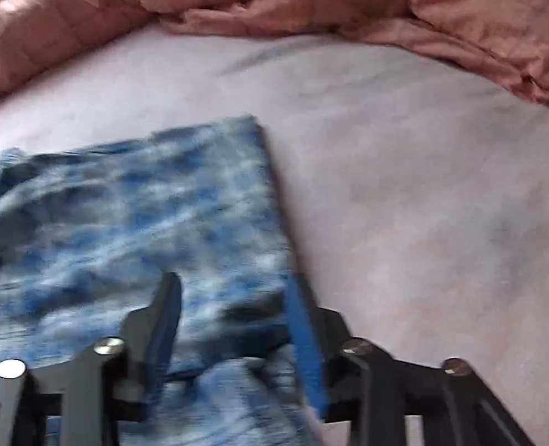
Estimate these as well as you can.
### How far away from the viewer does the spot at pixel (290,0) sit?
The distance between the lens and the spot at pixel (290,0) is 40.0 centimetres.

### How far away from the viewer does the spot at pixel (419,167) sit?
The distance between the lens and the spot at pixel (419,167) is 25.4 centimetres.

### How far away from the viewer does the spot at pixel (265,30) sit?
The distance between the lens and the spot at pixel (265,30) is 43.4 centimetres.

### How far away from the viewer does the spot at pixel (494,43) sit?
The distance between the lens and the spot at pixel (494,43) is 31.0 centimetres.

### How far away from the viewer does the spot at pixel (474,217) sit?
The distance between the lens and the spot at pixel (474,217) is 21.8 centimetres.

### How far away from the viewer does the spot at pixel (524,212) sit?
The distance between the lens and the spot at pixel (524,212) is 21.2 centimetres.

